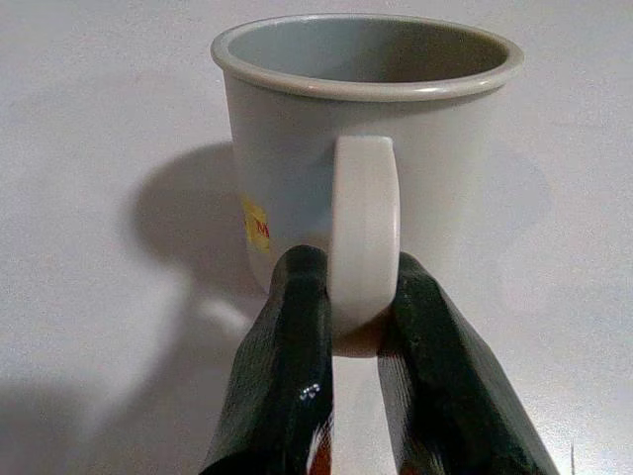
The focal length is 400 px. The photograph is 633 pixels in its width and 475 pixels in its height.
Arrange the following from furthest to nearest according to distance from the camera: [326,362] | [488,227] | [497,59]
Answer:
[488,227], [497,59], [326,362]

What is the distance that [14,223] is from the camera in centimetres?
15.6

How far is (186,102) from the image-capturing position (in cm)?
20.8

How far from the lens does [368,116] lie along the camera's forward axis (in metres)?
0.09

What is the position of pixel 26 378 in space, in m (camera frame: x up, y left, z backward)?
(-0.044, 0.089, -0.121)

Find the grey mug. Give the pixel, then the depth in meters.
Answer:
(367, 149), 0.087 meters

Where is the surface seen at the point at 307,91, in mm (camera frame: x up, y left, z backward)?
(31, 2, -87)

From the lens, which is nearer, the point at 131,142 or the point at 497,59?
the point at 497,59

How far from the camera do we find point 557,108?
0.23 meters

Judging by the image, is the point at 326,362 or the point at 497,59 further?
the point at 497,59

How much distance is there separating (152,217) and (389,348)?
0.12m

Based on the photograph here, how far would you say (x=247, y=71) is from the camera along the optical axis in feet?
0.31

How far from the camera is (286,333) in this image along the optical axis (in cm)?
6.2

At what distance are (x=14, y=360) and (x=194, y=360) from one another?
5.5 centimetres

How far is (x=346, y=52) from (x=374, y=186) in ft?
0.31

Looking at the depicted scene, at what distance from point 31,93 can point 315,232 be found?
189mm

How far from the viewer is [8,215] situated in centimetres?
15.8

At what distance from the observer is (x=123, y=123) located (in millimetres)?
196
